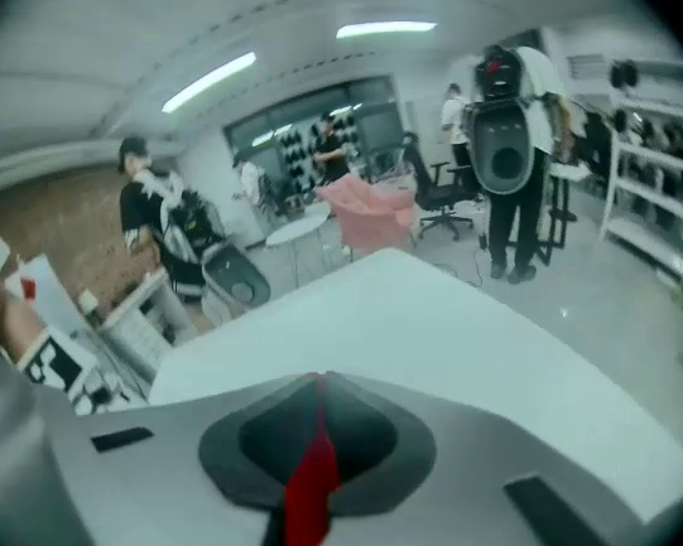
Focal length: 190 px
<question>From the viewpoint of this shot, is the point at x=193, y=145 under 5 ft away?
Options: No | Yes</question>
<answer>No</answer>
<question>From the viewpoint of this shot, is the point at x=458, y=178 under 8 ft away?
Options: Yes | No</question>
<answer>Yes</answer>
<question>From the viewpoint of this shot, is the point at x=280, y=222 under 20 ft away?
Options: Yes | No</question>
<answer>Yes</answer>
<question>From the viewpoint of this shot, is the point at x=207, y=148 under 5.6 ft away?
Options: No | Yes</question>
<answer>No</answer>
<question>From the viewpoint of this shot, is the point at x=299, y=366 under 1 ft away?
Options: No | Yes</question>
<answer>Yes</answer>
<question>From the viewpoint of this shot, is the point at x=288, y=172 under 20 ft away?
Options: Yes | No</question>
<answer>Yes</answer>
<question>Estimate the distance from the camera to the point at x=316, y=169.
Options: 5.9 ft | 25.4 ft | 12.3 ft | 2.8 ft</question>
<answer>12.3 ft</answer>
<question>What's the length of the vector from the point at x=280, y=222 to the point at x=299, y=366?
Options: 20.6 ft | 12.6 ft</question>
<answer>12.6 ft</answer>
